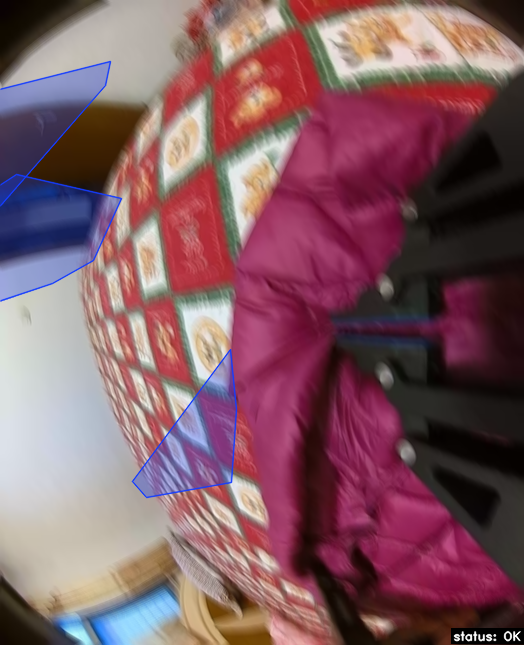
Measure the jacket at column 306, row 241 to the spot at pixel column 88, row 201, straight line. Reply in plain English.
The estimated distance from the spot at pixel column 88, row 201 to the jacket at column 306, row 241 is 4360 millimetres.
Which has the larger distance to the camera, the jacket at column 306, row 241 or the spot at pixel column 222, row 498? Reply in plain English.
In this photo, of the jacket at column 306, row 241 and the spot at pixel column 222, row 498, the more distant one is the spot at pixel column 222, row 498.
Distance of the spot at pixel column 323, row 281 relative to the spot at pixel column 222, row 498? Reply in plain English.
Going straight from the spot at pixel column 222, row 498 to the spot at pixel column 323, row 281 covers 333 millimetres.
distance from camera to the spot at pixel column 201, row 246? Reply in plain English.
Relative to the camera, the spot at pixel column 201, row 246 sits at a depth of 182 millimetres.
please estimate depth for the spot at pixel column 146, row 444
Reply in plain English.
The spot at pixel column 146, row 444 sits 528 millimetres from the camera.
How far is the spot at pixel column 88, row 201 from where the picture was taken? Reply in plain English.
The spot at pixel column 88, row 201 has a depth from the camera of 2654 millimetres.
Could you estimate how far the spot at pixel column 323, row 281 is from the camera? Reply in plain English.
The camera sees the spot at pixel column 323, row 281 at a depth of 106 millimetres.
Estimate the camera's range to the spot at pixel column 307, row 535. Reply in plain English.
The range from the camera to the spot at pixel column 307, row 535 is 136 millimetres.
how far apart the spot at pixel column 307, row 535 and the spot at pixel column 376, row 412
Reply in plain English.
The spot at pixel column 307, row 535 and the spot at pixel column 376, row 412 sit about 123 millimetres from each other.
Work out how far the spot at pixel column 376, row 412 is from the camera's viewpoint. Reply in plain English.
The range from the camera to the spot at pixel column 376, row 412 is 101 millimetres.
